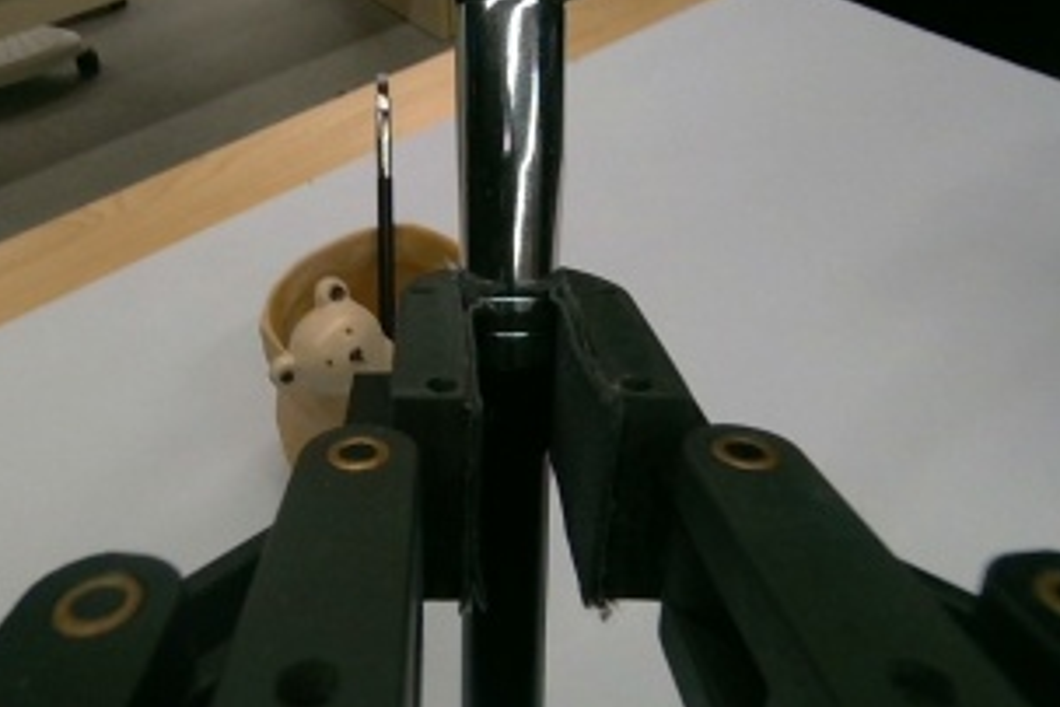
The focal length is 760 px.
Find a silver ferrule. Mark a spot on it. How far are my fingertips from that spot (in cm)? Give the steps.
Where the fingertips would meet: pixel (496, 340), depth ≈ 11.4 cm
Silver ferrule: pixel (509, 47), depth ≈ 8.3 cm
Ahead = object depth − fingertip depth = 8.3 − 11.4 = -3.1 cm
Right of the fingertips ≈ -0.1 cm
Down from the fingertips ≈ -3.4 cm
Straight-line distance = √(ahead² + right² + down²) = √((-3.1)² + (-0.1)² + (-3.4)²) = 4.6 cm
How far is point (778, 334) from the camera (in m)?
0.331
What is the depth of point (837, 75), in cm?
46.6
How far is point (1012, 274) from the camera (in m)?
0.343
